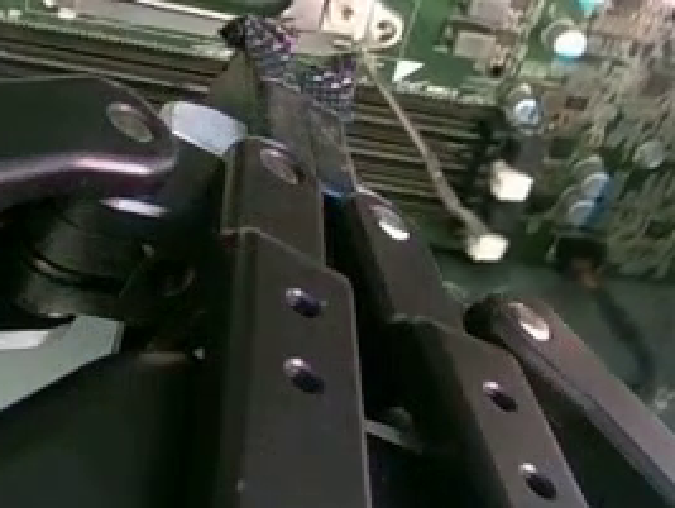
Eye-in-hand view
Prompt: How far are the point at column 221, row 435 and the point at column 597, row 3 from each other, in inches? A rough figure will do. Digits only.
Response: 8

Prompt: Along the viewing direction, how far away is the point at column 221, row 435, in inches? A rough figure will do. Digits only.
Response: 3

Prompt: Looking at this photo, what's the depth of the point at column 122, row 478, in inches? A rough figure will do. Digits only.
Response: 3

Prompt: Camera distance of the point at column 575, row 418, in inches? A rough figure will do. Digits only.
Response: 4

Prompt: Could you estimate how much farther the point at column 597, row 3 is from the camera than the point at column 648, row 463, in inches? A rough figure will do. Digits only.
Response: 6

